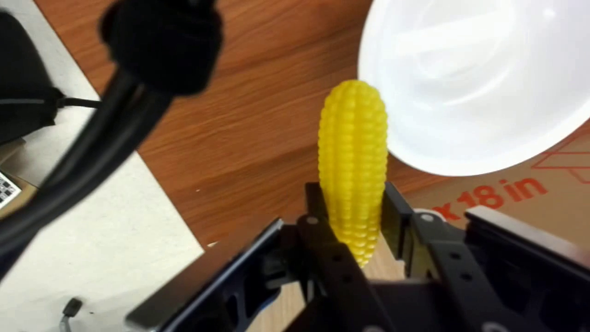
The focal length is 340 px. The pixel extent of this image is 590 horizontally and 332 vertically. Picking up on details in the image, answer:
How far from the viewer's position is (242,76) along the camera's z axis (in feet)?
1.044

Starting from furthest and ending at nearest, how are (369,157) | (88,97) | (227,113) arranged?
1. (88,97)
2. (227,113)
3. (369,157)

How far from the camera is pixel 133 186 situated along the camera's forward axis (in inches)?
49.71

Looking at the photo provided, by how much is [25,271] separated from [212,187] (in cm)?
154.9

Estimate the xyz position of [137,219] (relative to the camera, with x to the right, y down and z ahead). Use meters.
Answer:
(-0.633, 0.210, 1.348)

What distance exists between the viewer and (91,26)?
0.936 feet

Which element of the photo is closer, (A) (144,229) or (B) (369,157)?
(B) (369,157)

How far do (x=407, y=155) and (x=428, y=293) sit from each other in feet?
0.755

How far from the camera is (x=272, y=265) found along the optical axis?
10.5cm

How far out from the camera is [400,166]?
386 mm

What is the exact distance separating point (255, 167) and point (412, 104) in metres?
0.174

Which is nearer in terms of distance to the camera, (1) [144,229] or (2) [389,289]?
(2) [389,289]

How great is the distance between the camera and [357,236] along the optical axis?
0.152 meters

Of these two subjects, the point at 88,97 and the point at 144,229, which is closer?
the point at 88,97

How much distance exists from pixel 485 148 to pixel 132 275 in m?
1.578

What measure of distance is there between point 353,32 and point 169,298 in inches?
11.03

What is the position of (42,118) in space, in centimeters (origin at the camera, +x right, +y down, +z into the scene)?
(-74.3, -14.3, 99.1)

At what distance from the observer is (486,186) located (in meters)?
0.375

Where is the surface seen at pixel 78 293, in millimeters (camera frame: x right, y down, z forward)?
(-986, 575, 1532)

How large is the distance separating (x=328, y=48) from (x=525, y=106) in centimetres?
18.9

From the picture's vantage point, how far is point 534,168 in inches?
14.60

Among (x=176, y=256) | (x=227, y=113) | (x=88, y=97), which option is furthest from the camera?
(x=176, y=256)

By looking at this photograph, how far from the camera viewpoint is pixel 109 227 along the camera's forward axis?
135.5 centimetres
